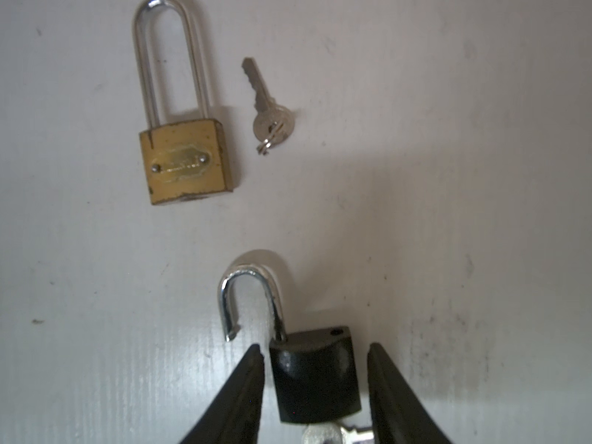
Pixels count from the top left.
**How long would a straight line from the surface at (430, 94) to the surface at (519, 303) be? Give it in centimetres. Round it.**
9

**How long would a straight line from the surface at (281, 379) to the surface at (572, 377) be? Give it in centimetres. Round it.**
12

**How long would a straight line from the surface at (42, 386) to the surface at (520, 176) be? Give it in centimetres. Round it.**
22

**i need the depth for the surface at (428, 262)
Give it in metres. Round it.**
0.10

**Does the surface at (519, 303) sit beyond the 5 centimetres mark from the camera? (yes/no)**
yes

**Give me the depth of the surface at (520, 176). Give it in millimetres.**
91

